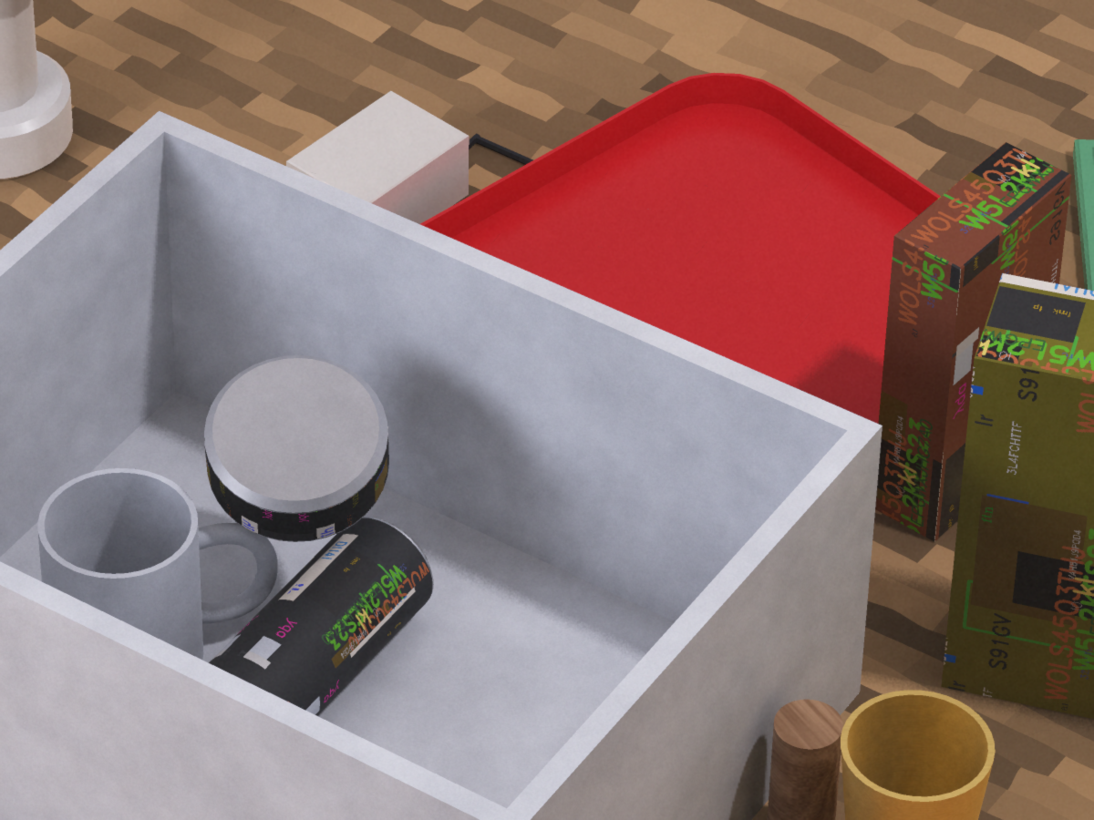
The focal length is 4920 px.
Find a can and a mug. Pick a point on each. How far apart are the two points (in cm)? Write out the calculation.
Can: pixel (296, 448), depth ≈ 226.7 cm
Mug: pixel (143, 554), depth ≈ 232.4 cm
Offset in the image plane ≈ 9.1 cm
Depth offset = 232.4 - 226.7 = 5.7 cm
Distance = √(offset in the image plane² + depth offset²) = √(9.1² + 5.7²) = 10.7 cm
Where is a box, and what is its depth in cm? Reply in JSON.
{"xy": [950, 321], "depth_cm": 229.8}
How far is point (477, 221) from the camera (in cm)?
255.9
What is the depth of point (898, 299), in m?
2.31
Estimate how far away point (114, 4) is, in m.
2.70
